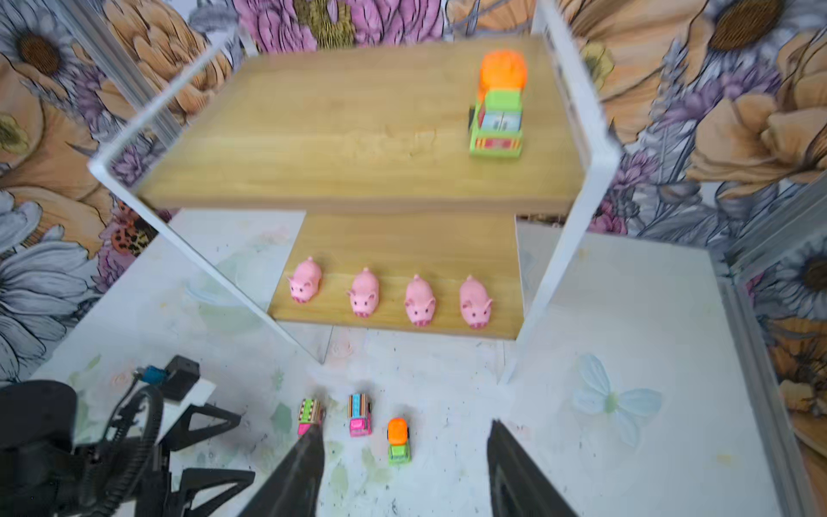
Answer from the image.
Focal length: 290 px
Input: How far must I translate sideways so my jaws align with the shelf board @ (437, 246)?
Output: 44 mm right
Input: The pink pig @ (475, 302) left of the gripper? Yes or no?
Output: no
Input: Would the pink pig @ (475, 302) remain out ahead of the end effector after it moves 280 mm forward? Yes or no?
Output: no
Input: What's the approach-axis offset to the shelf board @ (437, 246) from the fingertips?
Output: about 276 mm
